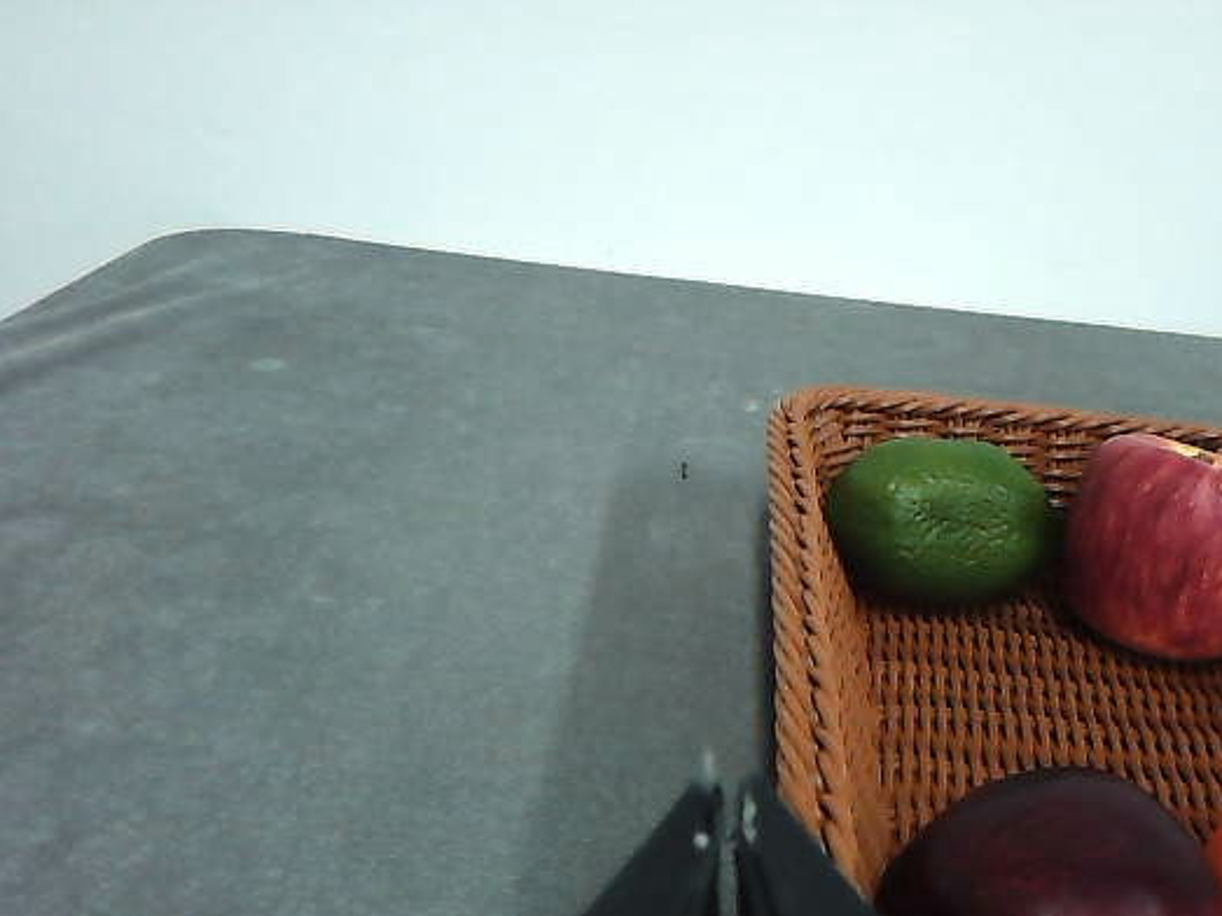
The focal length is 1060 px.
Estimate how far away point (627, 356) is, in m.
0.591
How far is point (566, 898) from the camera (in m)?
0.263
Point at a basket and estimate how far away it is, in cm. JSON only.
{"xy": [886, 732], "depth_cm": 31.6}
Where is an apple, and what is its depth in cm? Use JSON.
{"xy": [1059, 896], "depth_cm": 19.6}
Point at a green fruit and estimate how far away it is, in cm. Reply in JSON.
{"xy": [938, 522], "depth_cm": 34.9}
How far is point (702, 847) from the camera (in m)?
0.108
